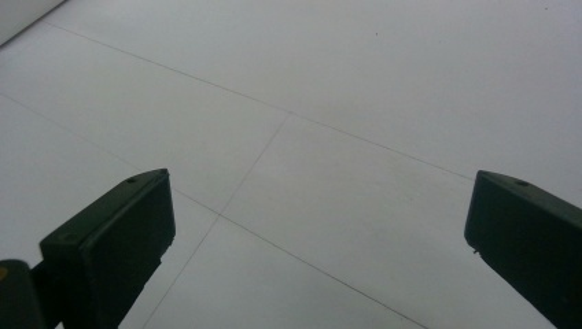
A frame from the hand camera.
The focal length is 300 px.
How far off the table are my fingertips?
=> 7.9 cm
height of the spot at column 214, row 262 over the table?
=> 0.0 cm
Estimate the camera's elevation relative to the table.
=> 18.1 cm
